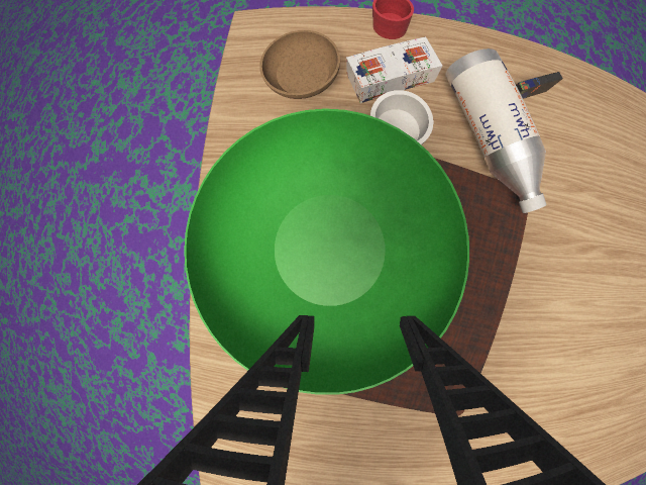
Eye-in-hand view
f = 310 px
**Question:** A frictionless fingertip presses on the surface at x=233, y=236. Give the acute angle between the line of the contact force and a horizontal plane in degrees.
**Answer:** About 40°

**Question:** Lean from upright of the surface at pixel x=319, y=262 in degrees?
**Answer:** About 90°

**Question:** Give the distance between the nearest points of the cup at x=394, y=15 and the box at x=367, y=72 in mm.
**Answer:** About 29 millimeters

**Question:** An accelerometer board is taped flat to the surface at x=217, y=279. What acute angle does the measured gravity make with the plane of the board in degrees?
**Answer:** About 24°

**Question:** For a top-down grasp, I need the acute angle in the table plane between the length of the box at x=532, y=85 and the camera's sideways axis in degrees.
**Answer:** About 23°

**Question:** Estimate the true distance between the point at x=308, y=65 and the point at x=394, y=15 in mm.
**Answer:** About 136 millimeters

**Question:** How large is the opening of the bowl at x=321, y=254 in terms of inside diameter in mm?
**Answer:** About 230 millimeters

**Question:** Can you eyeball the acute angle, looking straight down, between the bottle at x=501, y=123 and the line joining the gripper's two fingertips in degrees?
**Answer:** About 69°

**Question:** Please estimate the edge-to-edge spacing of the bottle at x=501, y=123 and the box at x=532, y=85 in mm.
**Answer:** About 10 millimeters

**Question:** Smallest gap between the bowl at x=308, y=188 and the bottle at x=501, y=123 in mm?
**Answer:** About 84 millimeters

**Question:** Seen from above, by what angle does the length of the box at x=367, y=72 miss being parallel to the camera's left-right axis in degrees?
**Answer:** About 20°

